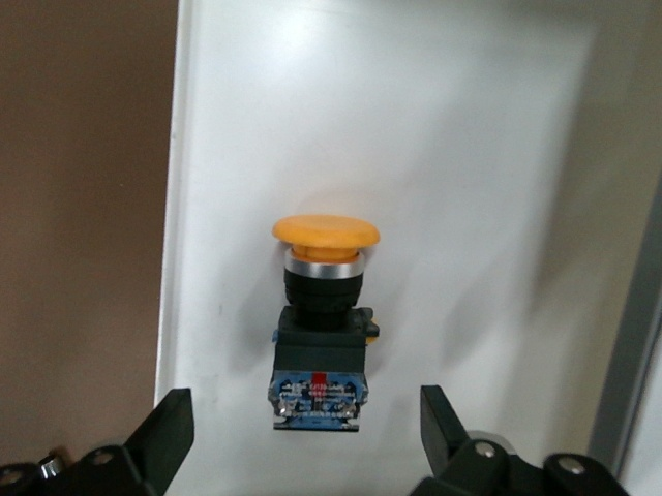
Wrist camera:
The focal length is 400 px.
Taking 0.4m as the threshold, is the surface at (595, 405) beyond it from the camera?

no

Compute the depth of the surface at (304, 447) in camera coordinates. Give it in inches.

8.1in

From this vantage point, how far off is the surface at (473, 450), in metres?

0.105m

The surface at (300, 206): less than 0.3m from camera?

yes

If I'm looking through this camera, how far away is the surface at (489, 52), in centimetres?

16.9cm

